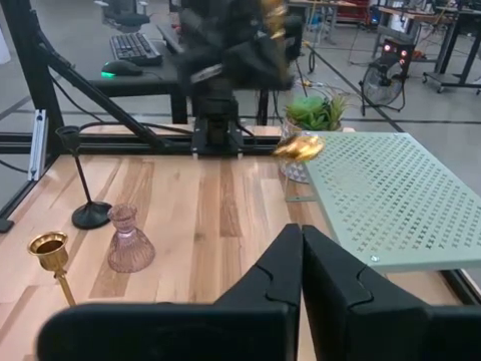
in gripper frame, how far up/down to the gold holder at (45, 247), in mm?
Go 112mm down.
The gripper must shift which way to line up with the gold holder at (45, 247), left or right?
Easy: left.
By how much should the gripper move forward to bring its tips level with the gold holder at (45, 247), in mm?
Looks like 173mm.
